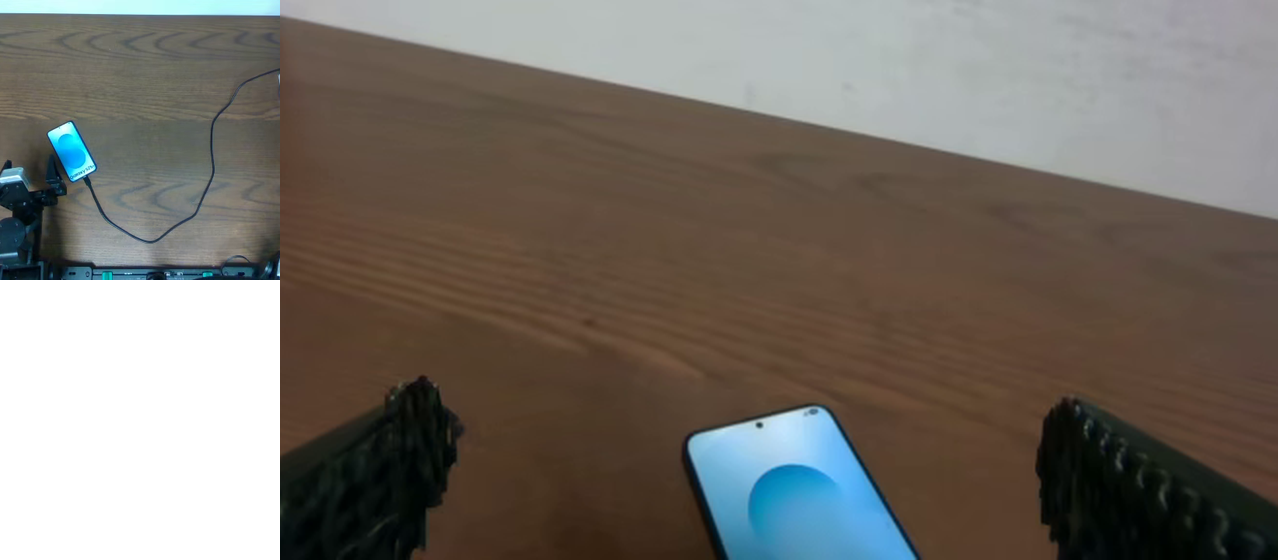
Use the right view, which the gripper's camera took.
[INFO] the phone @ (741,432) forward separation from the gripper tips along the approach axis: 5.5 in
